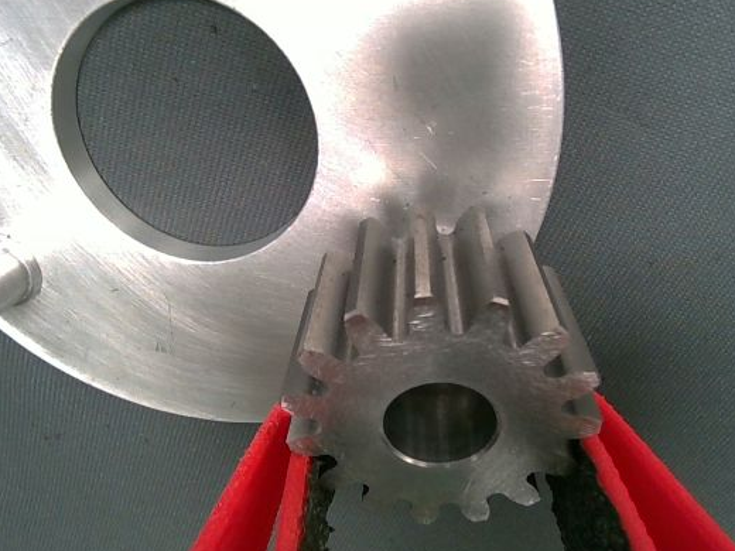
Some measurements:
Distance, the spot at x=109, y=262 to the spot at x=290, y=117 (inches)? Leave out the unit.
1.9
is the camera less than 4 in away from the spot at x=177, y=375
No
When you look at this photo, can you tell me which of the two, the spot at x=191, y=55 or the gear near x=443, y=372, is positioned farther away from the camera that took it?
spot at x=191, y=55
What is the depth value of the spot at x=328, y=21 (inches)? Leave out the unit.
3.4
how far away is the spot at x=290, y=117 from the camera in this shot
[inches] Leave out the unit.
4.0
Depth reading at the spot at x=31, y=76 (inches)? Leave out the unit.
3.9
